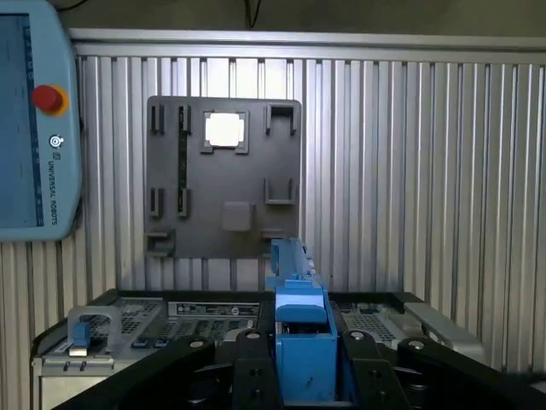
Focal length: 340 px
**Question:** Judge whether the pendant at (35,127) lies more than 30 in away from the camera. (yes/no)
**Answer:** No

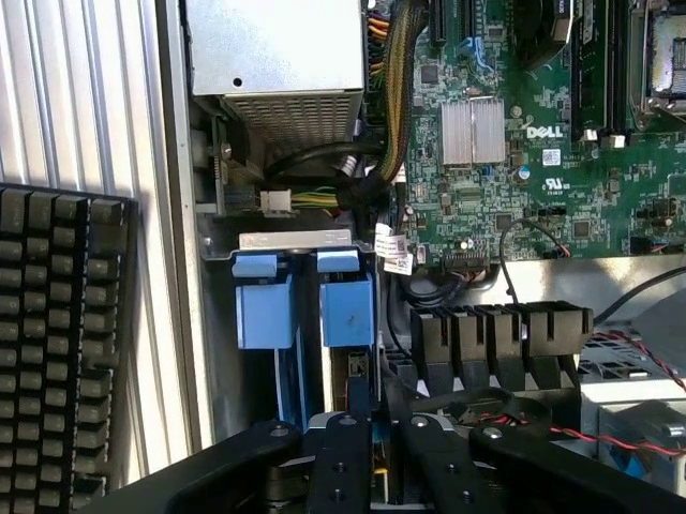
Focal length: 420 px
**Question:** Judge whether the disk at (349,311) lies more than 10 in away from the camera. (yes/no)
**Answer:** No

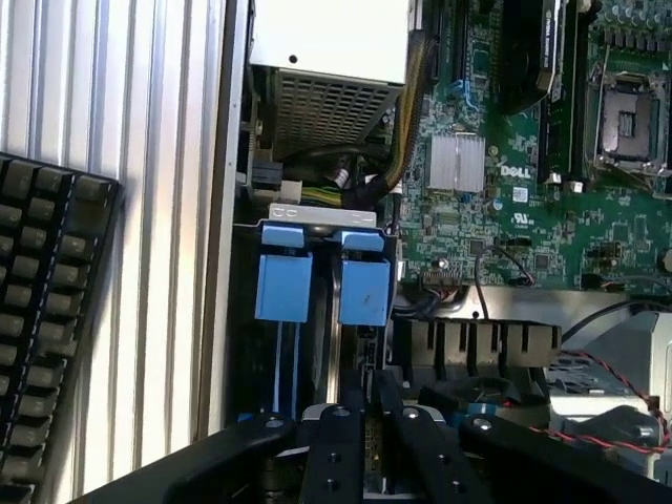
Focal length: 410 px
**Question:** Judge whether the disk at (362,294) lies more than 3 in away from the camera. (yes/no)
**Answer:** Yes

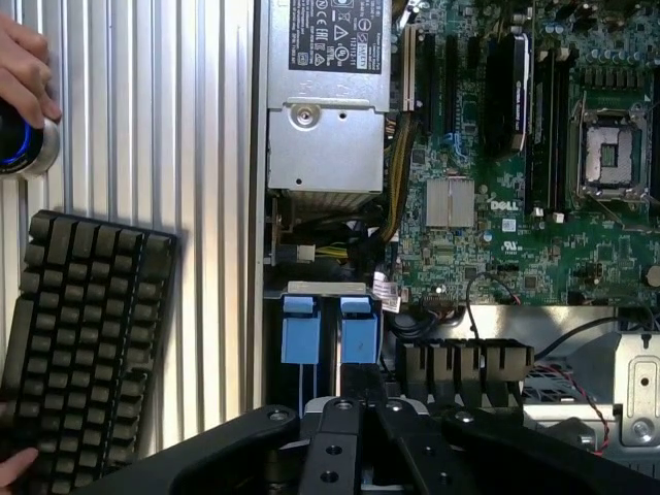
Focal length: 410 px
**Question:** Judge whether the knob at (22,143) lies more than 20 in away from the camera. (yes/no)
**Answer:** No

